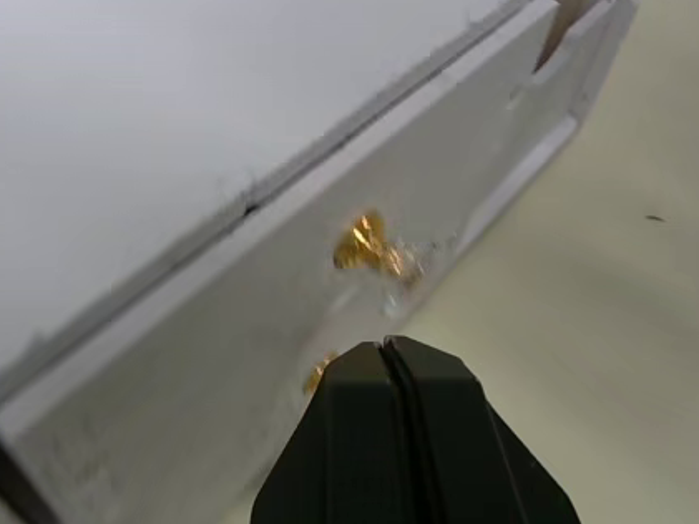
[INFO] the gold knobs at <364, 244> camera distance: 12.9cm
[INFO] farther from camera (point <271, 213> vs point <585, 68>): point <585, 68>
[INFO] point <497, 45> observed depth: 13.8cm
